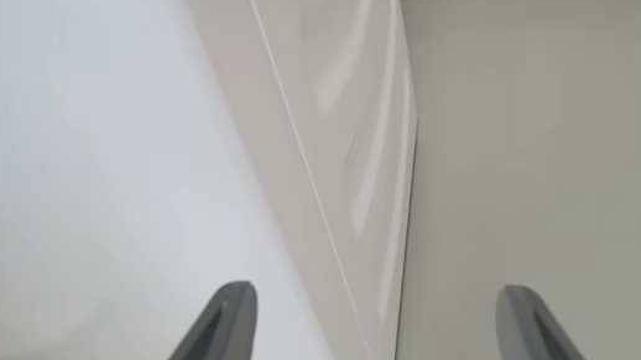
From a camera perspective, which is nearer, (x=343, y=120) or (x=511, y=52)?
(x=343, y=120)

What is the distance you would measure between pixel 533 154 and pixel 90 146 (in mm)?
462

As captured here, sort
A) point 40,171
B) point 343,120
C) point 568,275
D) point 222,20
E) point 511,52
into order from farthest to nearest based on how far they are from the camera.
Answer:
1. point 511,52
2. point 568,275
3. point 343,120
4. point 40,171
5. point 222,20

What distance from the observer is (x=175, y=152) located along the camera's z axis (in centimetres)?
21.7

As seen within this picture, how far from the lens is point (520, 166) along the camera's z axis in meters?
0.570

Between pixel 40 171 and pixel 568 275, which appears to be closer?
pixel 40 171

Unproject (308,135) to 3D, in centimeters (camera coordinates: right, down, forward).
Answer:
(-0.4, -2.0, 27.8)

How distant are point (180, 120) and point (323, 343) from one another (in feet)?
0.440

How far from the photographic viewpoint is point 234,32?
0.211m

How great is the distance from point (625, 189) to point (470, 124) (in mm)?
178

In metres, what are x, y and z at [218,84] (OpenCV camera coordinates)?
(-0.032, -0.031, 0.200)

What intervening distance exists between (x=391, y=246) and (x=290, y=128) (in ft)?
0.685

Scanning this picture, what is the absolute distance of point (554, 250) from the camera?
48.3 cm

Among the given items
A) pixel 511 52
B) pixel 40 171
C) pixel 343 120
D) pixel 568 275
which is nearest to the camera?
pixel 40 171

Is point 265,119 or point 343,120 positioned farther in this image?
point 343,120

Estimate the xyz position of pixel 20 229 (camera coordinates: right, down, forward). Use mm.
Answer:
(-125, 21, 261)

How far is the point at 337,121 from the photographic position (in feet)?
1.061

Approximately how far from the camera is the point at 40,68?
0.665ft

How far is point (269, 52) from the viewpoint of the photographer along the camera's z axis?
23.7 centimetres

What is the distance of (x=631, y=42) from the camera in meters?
0.689

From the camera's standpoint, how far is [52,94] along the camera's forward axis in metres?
0.209

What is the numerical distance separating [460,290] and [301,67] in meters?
0.277

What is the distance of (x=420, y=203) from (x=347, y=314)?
10.46 inches
